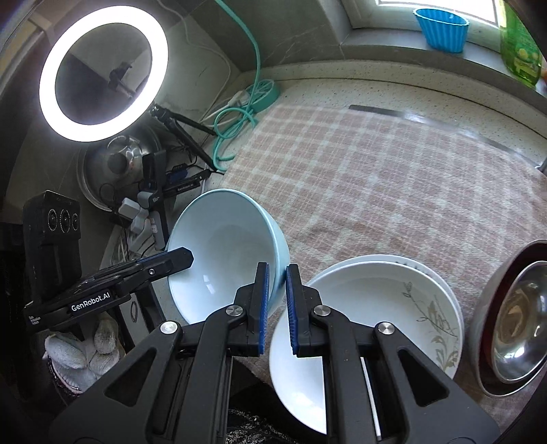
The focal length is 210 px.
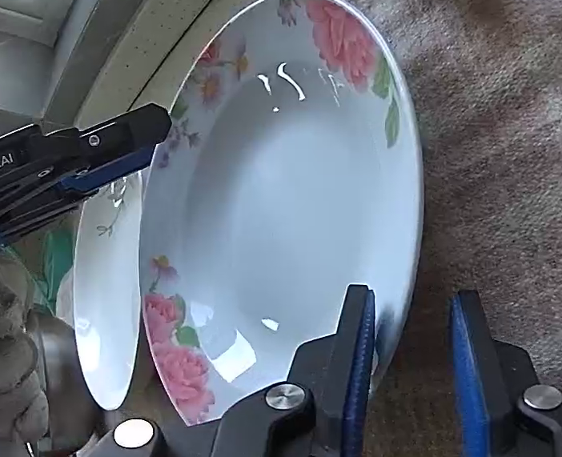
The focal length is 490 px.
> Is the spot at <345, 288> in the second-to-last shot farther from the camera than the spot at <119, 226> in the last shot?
No.
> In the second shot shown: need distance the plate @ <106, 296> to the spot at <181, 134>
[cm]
20.2 cm.
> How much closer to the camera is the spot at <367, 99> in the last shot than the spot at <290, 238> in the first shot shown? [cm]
12.5 cm.
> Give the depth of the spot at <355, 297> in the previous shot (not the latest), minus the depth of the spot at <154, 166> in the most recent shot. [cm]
-6.3 cm.
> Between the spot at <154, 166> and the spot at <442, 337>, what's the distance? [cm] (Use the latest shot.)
16.7 cm.
